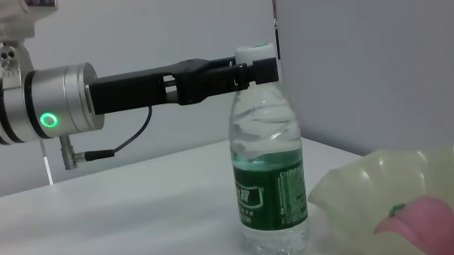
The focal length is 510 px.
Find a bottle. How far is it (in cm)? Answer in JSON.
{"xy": [265, 143], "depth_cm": 40.7}
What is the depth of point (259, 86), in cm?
40.7
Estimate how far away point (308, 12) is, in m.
0.742
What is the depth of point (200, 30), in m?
0.798
